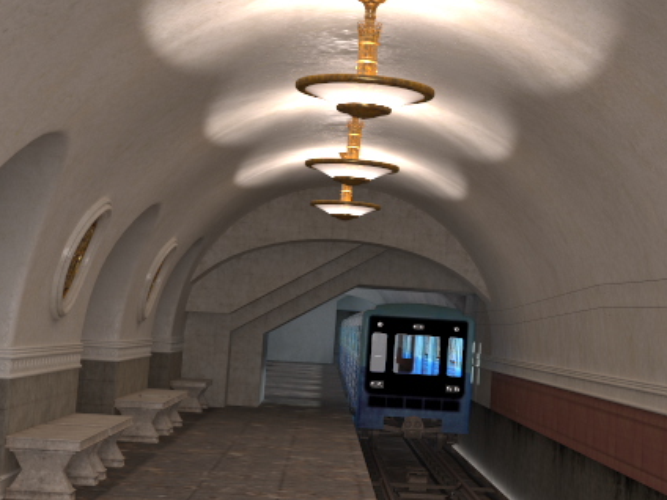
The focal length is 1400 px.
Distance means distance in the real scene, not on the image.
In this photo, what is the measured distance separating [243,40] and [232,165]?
6786 millimetres

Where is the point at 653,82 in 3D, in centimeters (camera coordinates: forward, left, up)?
(919, -215, 112)

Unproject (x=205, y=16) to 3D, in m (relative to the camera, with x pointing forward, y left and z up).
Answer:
(10.04, 0.92, 1.68)

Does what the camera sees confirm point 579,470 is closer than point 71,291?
No

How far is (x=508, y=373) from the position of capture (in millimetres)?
22564

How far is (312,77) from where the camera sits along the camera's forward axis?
970 cm

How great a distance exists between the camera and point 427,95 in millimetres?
9877

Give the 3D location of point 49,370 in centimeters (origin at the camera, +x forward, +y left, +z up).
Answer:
(1331, 263, -111)

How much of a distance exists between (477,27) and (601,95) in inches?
42.7

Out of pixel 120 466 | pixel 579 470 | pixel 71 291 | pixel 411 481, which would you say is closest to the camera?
pixel 71 291

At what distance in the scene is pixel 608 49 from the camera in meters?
9.33

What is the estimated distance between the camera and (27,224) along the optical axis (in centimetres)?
1157

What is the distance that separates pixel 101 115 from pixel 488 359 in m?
15.6

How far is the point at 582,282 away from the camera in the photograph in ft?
50.9

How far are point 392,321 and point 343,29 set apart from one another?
15767 millimetres

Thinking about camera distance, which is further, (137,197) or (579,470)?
(579,470)

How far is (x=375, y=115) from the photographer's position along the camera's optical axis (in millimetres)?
9965

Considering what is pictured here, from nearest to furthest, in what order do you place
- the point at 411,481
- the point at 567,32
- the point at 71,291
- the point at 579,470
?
1. the point at 567,32
2. the point at 71,291
3. the point at 579,470
4. the point at 411,481

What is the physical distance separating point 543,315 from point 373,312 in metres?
8.31

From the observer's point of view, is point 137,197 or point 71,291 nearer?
point 71,291

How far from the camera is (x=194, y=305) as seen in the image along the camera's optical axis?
2519 cm

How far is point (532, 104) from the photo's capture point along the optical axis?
39.9 feet

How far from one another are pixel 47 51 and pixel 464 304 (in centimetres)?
2285
